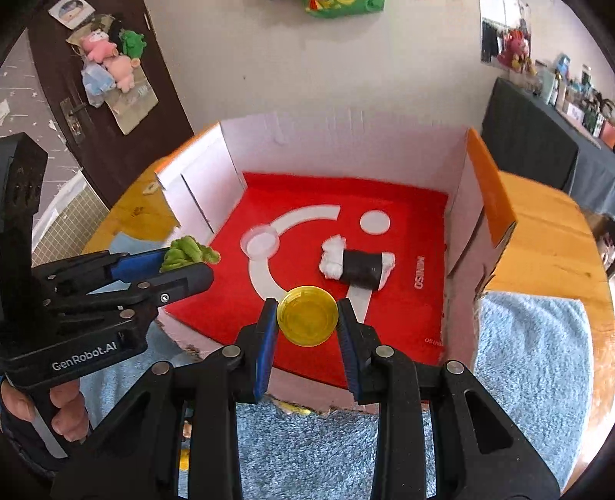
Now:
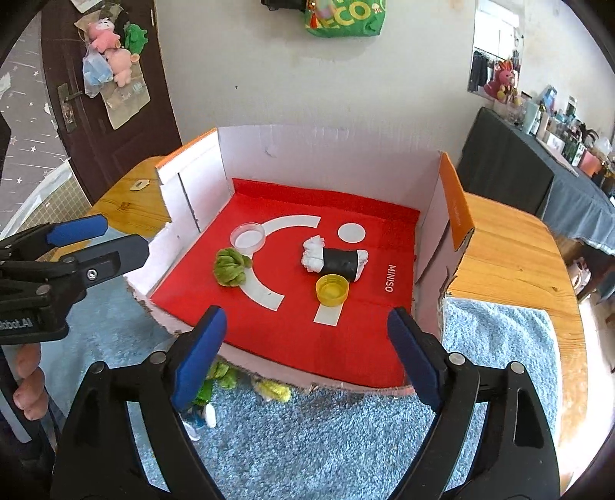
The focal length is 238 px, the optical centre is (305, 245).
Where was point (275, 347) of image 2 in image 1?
[295, 357]
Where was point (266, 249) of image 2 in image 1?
[283, 249]
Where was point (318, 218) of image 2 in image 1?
[338, 208]
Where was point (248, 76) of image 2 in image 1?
[255, 65]
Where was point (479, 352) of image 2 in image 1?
[515, 353]
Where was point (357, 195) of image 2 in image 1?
[378, 180]
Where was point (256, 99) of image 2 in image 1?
[267, 88]
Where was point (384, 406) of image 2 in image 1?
hidden
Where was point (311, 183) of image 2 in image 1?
[327, 170]
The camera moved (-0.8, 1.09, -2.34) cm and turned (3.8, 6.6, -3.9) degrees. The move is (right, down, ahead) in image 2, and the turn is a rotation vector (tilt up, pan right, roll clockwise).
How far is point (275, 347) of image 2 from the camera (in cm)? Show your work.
In image 1: (295, 357)
Lens distortion: too large to triangulate
Depth ~ 18.4 cm
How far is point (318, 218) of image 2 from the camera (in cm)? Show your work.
In image 1: (338, 208)
Lens distortion: small
Without the rotation = (338, 208) rotated by (-3.8, -6.6, 3.9) degrees = (312, 226)
Shift in y = 226 - 218 = 8 px, too small to triangulate
Depth ~ 29.6 cm
